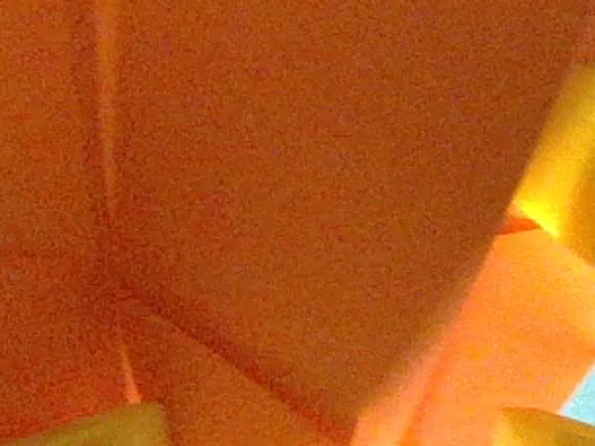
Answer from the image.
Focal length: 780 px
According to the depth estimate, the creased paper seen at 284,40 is 3 in from the camera.
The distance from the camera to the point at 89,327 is 4 in.
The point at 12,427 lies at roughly 4 in from the camera.
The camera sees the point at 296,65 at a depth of 3 in.
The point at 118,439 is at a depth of 3 in.
